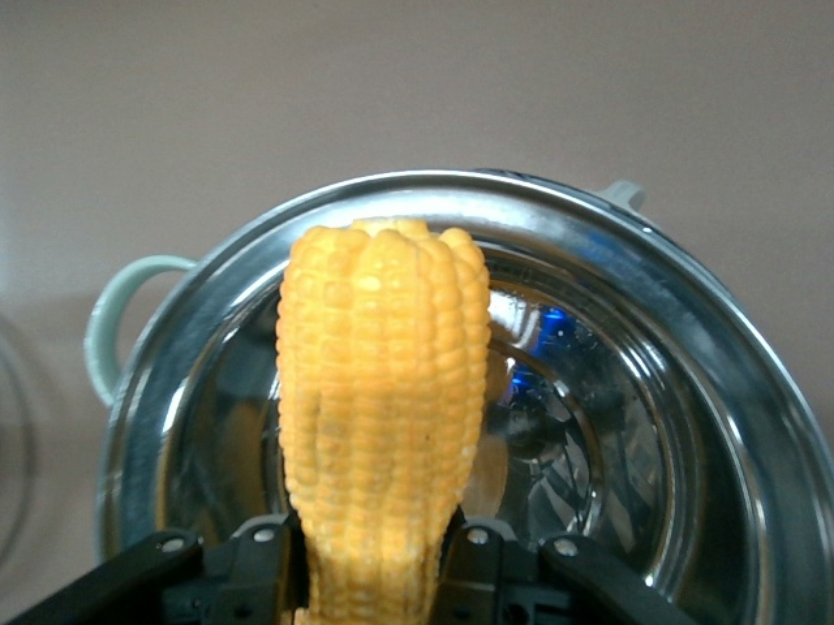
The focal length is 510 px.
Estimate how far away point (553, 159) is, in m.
0.281
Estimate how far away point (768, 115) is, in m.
0.256
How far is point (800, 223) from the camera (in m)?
0.250
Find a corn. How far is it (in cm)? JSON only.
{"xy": [385, 392], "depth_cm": 10.3}
